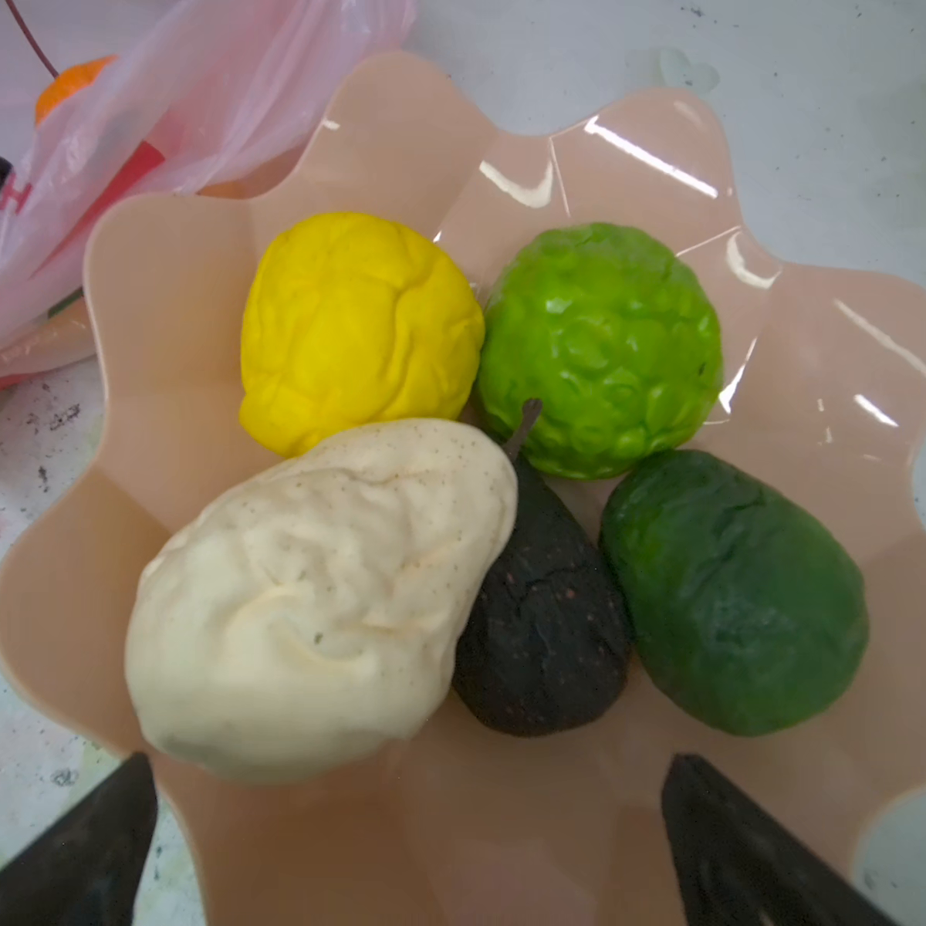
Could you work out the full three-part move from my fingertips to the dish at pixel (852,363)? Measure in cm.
13.9cm to the right, 4.8cm up and 9.8cm forward
